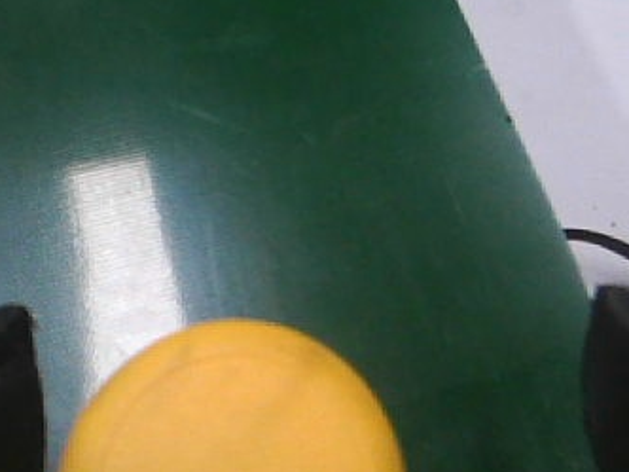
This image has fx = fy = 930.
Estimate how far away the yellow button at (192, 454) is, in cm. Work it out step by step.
Physical size ≈ 3.9 cm
Edge pixels: (65, 454), (398, 454)
Apparent size = 398 - 65 = 333 px
Depth = focal length * physical size / apparent size = 930 * 3.9 / 333 = 10.9 cm
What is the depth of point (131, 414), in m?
0.110
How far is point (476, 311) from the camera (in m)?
0.187
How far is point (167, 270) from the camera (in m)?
0.185
